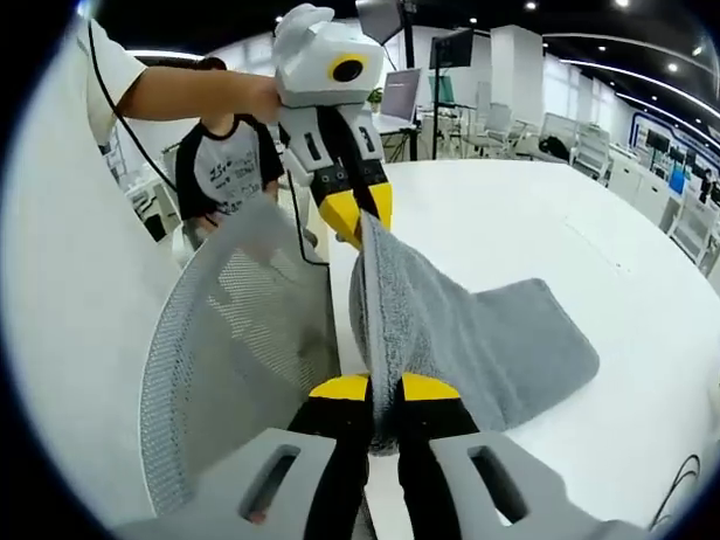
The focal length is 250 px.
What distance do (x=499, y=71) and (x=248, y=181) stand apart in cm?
461.1

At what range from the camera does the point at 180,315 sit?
0.168 metres

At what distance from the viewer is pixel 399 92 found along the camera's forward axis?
824 mm

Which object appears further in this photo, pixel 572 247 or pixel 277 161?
pixel 277 161

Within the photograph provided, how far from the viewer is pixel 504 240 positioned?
42.5 cm

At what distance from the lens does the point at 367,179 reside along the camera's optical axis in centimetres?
19.0

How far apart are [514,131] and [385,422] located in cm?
394.7

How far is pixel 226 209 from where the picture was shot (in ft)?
2.848

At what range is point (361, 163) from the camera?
191mm

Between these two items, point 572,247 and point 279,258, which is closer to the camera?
point 279,258

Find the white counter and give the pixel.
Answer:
(646,423)

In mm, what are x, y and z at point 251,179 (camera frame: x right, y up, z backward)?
(-443, 362, -892)

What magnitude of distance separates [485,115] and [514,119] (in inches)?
20.02

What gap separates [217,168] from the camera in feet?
2.560

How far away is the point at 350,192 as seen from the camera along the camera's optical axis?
0.180 meters

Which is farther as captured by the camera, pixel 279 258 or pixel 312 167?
pixel 279 258

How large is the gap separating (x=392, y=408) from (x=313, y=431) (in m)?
0.043

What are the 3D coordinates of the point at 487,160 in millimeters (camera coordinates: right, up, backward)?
(504, 437, -825)
